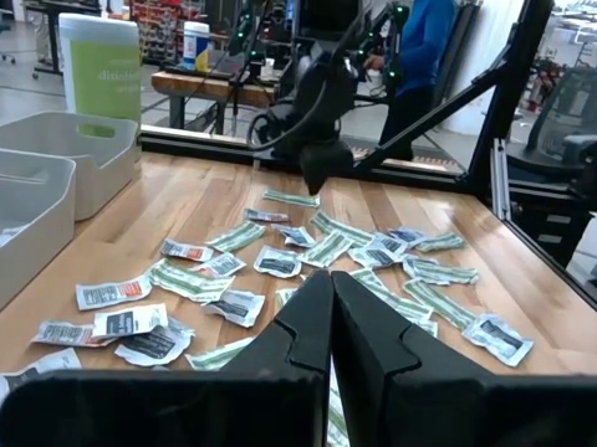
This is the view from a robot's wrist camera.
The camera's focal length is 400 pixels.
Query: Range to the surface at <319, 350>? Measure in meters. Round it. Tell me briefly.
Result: Measured from the camera, the surface at <319, 350> is 0.06 meters away.
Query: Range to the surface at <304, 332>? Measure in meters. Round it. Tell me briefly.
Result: Measured from the camera, the surface at <304, 332> is 0.07 meters away.
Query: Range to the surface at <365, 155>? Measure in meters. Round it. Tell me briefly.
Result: Measured from the camera, the surface at <365, 155> is 0.76 meters away.
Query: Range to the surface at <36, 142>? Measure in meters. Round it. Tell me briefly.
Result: Measured from the camera, the surface at <36, 142> is 0.55 meters away.
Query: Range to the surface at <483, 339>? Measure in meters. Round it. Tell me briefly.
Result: Measured from the camera, the surface at <483, 339> is 0.37 meters away.
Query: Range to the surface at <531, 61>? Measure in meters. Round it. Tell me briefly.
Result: Measured from the camera, the surface at <531, 61> is 0.67 meters away.
